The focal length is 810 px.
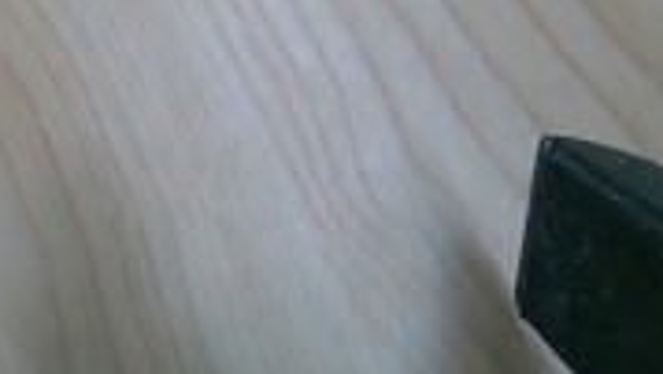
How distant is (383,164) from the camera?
12.5cm

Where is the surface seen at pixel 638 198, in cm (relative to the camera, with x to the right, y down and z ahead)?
(2.8, 0.1, 8.4)

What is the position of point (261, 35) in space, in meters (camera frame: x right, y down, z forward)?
(-0.012, -0.025, 0.131)

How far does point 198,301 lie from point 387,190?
32 mm

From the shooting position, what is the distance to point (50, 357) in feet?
0.360

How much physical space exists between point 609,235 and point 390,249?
3.9 cm

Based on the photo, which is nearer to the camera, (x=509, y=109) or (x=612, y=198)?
(x=612, y=198)

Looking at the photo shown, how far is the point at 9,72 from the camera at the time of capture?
12.3cm

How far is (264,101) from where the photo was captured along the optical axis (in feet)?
0.415

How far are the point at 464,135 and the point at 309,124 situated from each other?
0.91 inches

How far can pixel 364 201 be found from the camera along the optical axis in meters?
0.123

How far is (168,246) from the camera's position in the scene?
0.117 metres

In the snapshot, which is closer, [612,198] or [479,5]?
[612,198]

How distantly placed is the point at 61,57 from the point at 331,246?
53mm

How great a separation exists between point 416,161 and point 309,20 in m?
0.029

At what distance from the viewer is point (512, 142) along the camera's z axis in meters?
0.129

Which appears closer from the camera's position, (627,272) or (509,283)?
(627,272)

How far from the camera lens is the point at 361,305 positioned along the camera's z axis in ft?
0.386

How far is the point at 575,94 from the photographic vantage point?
0.132 m

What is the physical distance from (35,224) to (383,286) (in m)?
0.052

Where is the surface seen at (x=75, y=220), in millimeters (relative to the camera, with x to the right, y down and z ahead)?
(-38, 5, 117)
